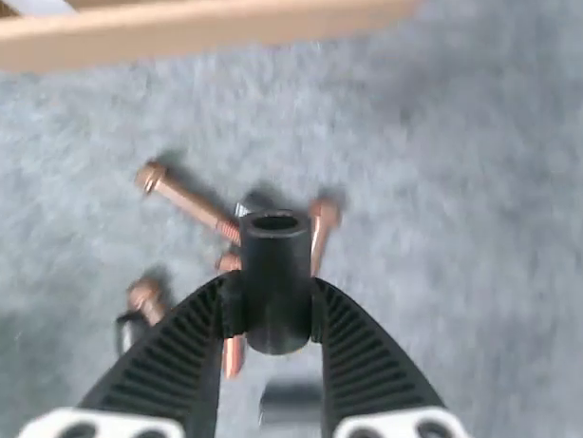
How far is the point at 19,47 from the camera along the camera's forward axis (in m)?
0.161

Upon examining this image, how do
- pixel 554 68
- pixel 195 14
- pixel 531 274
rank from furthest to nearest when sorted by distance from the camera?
1. pixel 531 274
2. pixel 554 68
3. pixel 195 14

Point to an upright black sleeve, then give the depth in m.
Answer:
(273, 274), 0.111 m

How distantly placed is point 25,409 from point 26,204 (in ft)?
0.410

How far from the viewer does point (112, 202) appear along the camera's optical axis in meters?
0.228

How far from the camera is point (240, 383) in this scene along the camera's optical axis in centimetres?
24.8

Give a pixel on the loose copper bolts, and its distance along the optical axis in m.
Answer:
(183, 197), 0.215 m

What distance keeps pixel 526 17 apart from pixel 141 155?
19.9cm

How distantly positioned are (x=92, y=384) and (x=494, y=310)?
23.0cm

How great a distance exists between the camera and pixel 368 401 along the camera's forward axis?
0.083 metres

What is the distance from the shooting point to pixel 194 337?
0.101m

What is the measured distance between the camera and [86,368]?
0.249 metres

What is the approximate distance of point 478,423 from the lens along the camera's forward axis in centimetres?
24.6

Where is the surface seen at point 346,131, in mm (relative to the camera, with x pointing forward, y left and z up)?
(214, -27, 44)

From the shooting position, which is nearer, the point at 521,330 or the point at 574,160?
the point at 574,160

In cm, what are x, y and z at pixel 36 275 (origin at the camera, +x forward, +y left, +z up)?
(23.8, 13.9, -3.1)

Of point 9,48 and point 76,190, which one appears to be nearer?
point 9,48

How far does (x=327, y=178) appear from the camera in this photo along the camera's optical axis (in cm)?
22.0

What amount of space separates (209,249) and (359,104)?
10.9 cm
